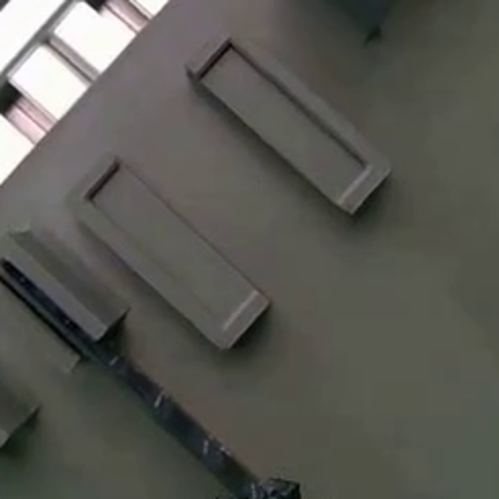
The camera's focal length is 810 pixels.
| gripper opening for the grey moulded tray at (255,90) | 0.018 m. |
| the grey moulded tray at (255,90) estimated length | 0.056 m. |
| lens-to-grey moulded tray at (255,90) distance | 0.210 m. |
